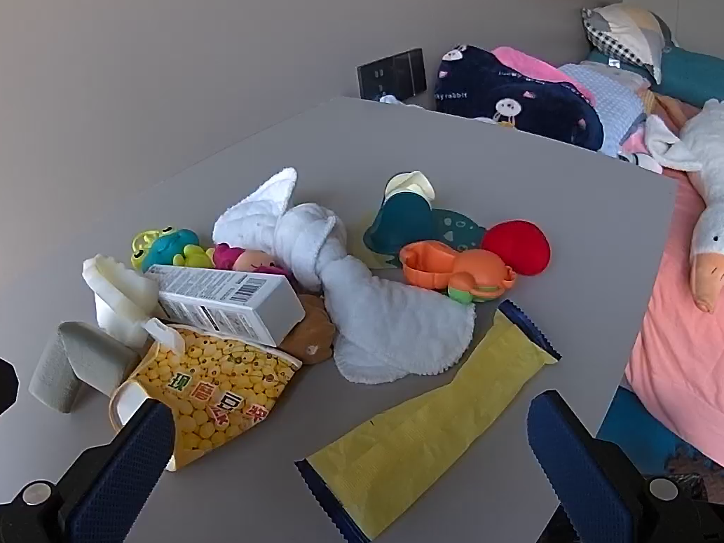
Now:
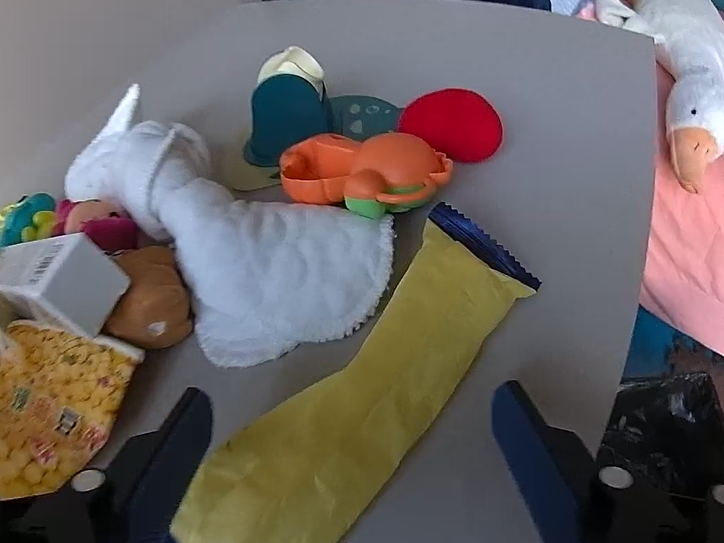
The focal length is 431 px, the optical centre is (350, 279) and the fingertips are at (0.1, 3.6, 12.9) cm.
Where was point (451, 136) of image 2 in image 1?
[517, 255]
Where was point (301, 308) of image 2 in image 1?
[414, 351]
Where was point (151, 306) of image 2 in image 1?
[314, 334]
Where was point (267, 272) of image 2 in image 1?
[395, 325]
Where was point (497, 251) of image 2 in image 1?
[537, 334]
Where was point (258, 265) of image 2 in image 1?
[390, 320]
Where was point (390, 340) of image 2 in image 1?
[474, 374]
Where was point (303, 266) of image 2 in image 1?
[418, 326]
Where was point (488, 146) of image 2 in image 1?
[539, 264]
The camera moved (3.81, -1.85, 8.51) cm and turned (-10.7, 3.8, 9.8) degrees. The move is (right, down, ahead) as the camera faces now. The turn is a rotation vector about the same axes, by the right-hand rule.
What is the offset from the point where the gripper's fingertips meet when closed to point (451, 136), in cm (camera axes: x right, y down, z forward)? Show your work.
Match in image 1: (517, 255)
Lens distortion: too large to triangulate
Depth by eye: about 17.6 cm
Right of the camera: about 4.4 cm
Down from the camera: about -6.2 cm
From the fingertips = (right, down, depth) - fingertips = (4.4, -6.2, 17.6) - (0.1, 3.6, 12.9) = (4.3, -9.8, 4.7) cm
Between the fingers? no
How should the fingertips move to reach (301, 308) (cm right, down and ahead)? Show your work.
Match in image 1: (414, 351)
Lens distortion: small
With the camera's turn undone = (414, 351) rotated by (10.7, -3.8, -9.8) degrees = (389, 261)
Shift in x = 389 - 301 = 88 px
Pixels from centre = 389 - 350 = 39 px
Depth = (focal length * move right - pixels from centre * move ahead) / shift = (431 * 3.81 - 39 * 8.51) / 88 = (1642.11 - 331.89) / 88 = 1310.22 / 88 = 14.9 cm
Right of the camera = (x - centre x) * depth / focal length = (301 - 350) * 14.9 / 431 = -1.7 cm
Down from the camera = (y - centre y) * depth / focal length = (308 - 279) * 14.9 / 431 = 1.0 cm
From the fingertips = (right, down, depth) - fingertips = (-1.7, 1.0, 14.9) - (0.1, 3.6, 12.9) = (-1.8, -2.6, 2.0) cm
Between the fingers? no
